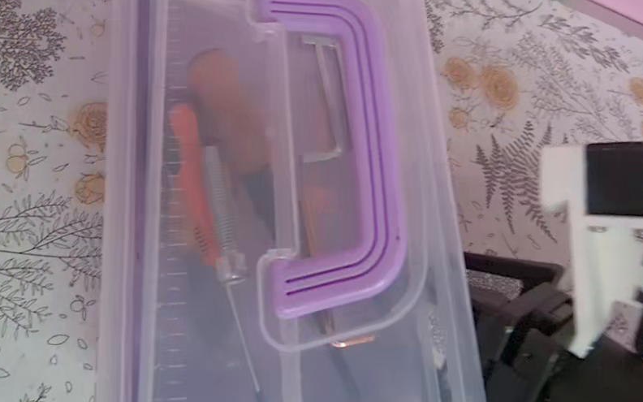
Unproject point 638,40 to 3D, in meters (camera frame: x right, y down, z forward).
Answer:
(0.326, -0.157, 0.568)

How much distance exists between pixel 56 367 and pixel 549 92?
44.1 cm

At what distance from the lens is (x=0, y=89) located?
1.041 ft

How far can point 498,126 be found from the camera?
46.6 cm

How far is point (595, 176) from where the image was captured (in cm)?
25.2

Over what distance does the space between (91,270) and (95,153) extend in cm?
6.7

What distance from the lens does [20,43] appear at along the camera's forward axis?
32.8 centimetres

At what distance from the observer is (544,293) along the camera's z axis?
0.935ft

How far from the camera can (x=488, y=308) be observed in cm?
26.3

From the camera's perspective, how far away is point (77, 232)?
1.045 feet

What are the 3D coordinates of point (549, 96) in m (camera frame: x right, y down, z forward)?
(0.205, -0.090, 0.499)

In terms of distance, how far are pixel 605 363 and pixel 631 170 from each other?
82 mm

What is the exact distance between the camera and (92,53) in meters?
0.344

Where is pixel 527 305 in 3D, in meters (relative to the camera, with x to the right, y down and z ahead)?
(0.096, 0.045, 0.267)

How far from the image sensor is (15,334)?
296 millimetres
